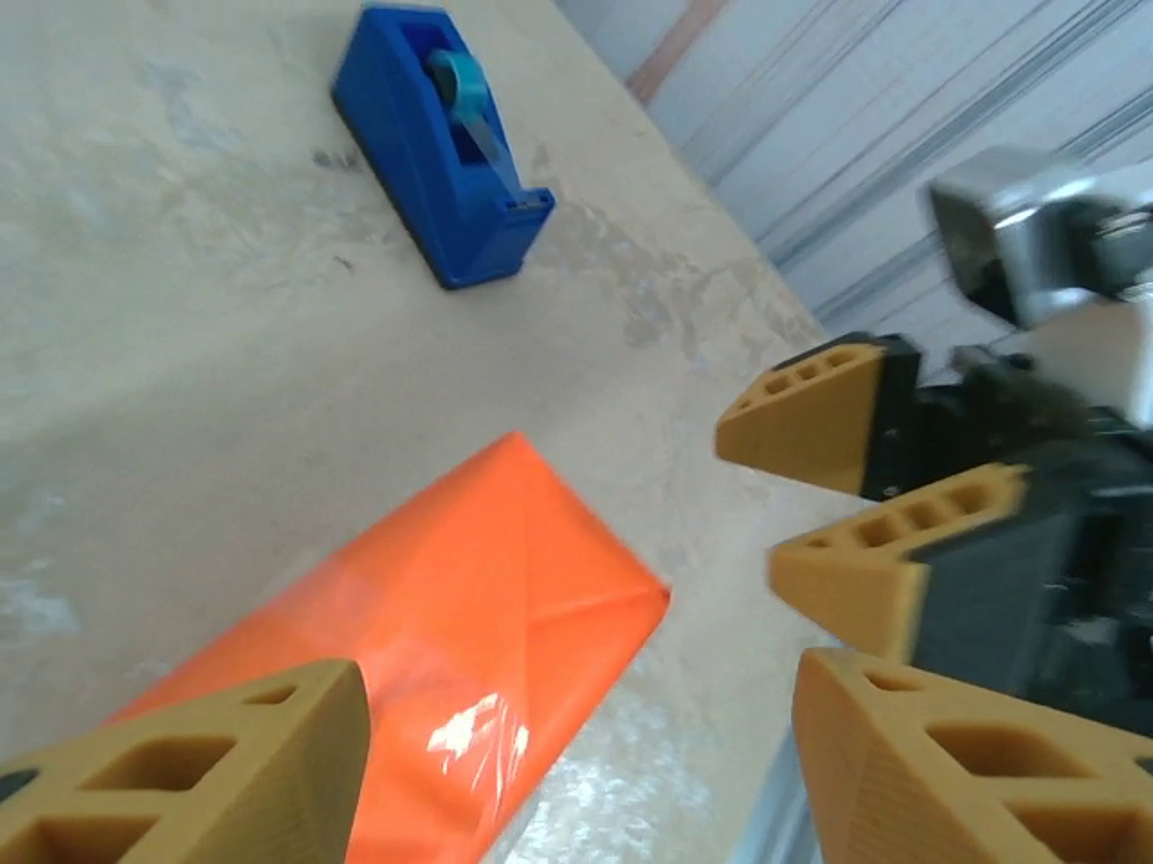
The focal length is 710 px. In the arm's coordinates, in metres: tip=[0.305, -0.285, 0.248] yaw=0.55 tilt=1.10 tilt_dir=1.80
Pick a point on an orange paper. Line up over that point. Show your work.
Orange paper: pixel (490, 611)
Where the gripper would land: (393, 743)
Gap right in the picture ≈ 0.021 m
Gap up in the picture ≈ 0.032 m
Picture right, in the arm's axes = (cos(yaw), sin(yaw)) = (cos(0.55), sin(0.55)) = (0.853, 0.523)
Picture up, in the arm's axes = (-sin(yaw), cos(yaw)) = (-0.523, 0.853)
Move = gap right * picture right + gap up * picture up = 0.021 * (0.853, 0.523) + 0.032 * (-0.523, 0.853) = (0.001, 0.038) m
Target = tip + move = (0.305, -0.285) + (0.001, 0.038) = (0.306, -0.247) m
Distance to move = sqrt(0.001^2 + 0.038^2) = 0.038 m
Already lined up (within 0.02 m)? 0.038 >= 0.02, so no
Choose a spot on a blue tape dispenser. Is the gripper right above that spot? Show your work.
Blue tape dispenser: pixel (415, 99)
Where the gripper would land: (393, 743)
Gap right in the picture ≈ -0.003 m
Gap up in the picture ≈ 0.332 m
Picture right, in the arm's axes = (cos(yaw), sin(yaw)) = (cos(0.55), sin(0.55)) = (0.853, 0.523)
Picture up, in the arm's axes = (-sin(yaw), cos(yaw)) = (-0.523, 0.853)
Move = gap right * picture right + gap up * picture up = -0.003 * (0.853, 0.523) + 0.332 * (-0.523, 0.853) = (-0.176, 0.282) m
Target = tip + move = (0.305, -0.285) + (-0.176, 0.282) = (0.129, -0.003) m
Distance to move = sqrt((-0.176)^2 + 0.282^2) = 0.332 m
Lined up (within 0.02 m)? 0.332 >= 0.02, so no
